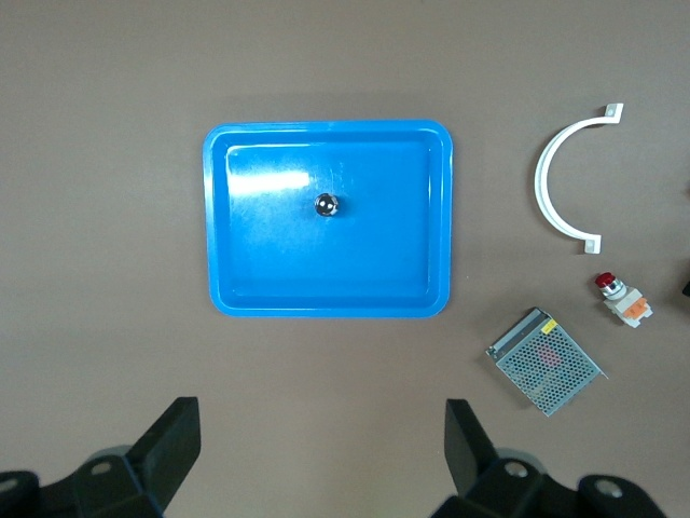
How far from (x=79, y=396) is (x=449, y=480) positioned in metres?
0.590

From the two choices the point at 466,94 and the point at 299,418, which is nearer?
the point at 466,94

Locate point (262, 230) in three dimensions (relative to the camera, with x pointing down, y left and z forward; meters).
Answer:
(-0.048, 0.123, 0.601)

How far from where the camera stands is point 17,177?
605mm

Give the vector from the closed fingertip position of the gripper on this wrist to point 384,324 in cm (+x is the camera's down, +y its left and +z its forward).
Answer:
(2.6, -6.3, 44.8)

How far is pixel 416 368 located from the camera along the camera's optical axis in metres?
0.619

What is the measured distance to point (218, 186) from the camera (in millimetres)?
580

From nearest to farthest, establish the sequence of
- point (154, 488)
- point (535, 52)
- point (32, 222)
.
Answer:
point (154, 488)
point (535, 52)
point (32, 222)

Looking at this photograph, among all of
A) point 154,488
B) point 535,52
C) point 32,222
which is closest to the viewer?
point 154,488

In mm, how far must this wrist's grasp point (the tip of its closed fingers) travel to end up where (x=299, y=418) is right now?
508

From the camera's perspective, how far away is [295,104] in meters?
0.575

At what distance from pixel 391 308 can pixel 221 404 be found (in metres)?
0.303

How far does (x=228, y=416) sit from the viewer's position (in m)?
0.642

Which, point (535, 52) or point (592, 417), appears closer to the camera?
point (535, 52)

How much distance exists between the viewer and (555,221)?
567mm

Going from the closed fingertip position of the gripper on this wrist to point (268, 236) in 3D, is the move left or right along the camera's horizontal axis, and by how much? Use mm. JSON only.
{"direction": "left", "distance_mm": 104}

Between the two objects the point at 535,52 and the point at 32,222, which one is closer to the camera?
the point at 535,52

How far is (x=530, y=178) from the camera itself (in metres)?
0.576

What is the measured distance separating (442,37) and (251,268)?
0.412 meters

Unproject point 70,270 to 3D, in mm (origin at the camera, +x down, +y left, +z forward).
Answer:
(10, 416, 621)

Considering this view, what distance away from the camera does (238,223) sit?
0.600 m

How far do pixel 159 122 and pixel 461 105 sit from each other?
0.423 meters

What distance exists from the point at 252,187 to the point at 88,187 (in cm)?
24.2

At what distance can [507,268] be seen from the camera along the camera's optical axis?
1.949ft

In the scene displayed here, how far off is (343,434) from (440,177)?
406mm

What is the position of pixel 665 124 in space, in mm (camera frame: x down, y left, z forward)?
(-187, -428, 559)

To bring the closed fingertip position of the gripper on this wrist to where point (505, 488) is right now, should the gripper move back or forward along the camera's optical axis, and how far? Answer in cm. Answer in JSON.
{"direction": "back", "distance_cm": 6.7}
